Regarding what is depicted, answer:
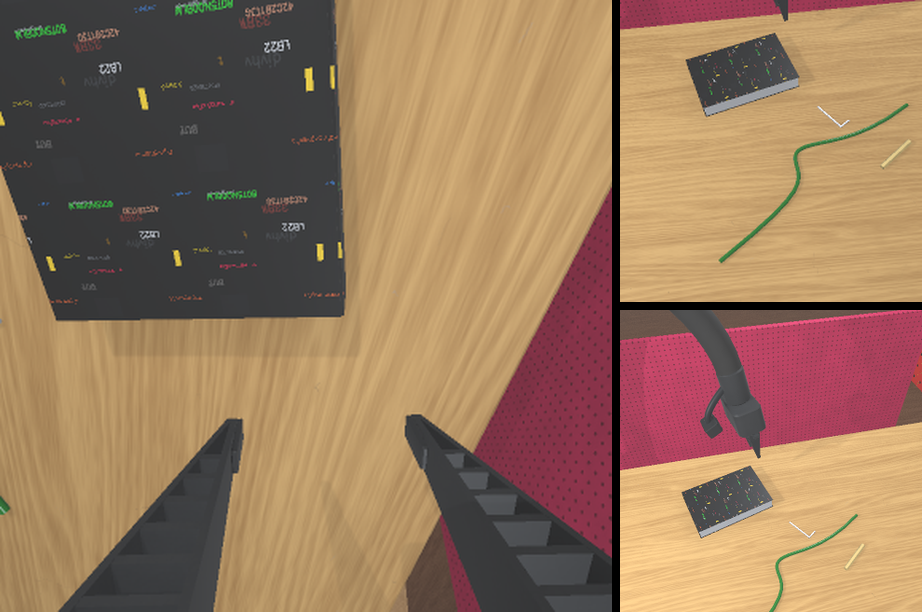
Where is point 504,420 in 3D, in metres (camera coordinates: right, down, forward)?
(0.319, 0.185, 0.683)

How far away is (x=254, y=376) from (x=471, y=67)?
150 millimetres

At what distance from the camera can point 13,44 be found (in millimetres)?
125

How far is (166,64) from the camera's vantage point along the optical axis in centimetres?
12.3

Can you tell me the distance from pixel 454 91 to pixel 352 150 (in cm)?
3.7

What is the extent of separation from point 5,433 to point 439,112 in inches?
11.03

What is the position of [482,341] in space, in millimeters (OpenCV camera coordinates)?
(74, 15, 178)

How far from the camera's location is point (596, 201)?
15.0 centimetres

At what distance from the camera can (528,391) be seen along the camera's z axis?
24.97 inches

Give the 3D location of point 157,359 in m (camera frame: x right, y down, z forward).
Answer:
(-0.074, 0.026, 0.201)

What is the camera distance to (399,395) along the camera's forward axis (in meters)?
0.194

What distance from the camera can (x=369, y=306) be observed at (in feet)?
0.579

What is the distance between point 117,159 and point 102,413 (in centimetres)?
14.5

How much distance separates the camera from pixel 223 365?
0.650 feet

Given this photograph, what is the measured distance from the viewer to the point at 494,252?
0.529ft

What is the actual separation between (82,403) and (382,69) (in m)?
0.213

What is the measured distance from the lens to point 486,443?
0.722 metres
